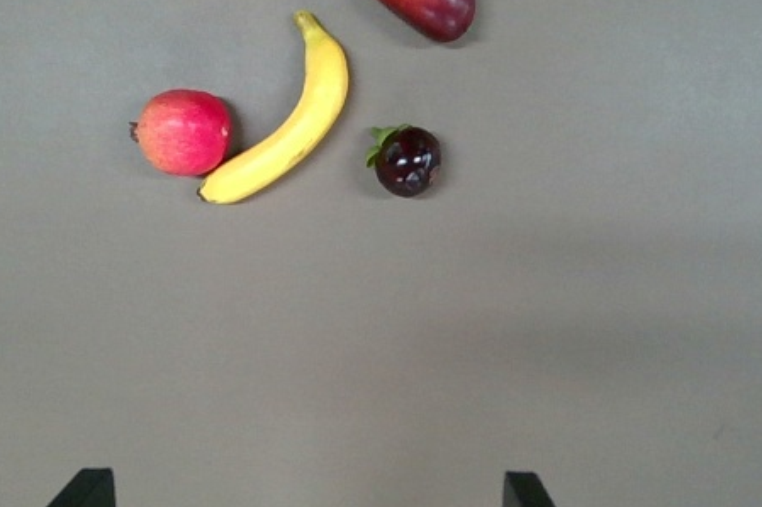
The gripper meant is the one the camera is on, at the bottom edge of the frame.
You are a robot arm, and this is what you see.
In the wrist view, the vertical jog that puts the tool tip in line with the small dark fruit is 11.3 centimeters up.
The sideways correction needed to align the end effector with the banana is 6.6 centimeters to the left.
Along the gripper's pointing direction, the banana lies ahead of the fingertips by 42.9 centimeters.
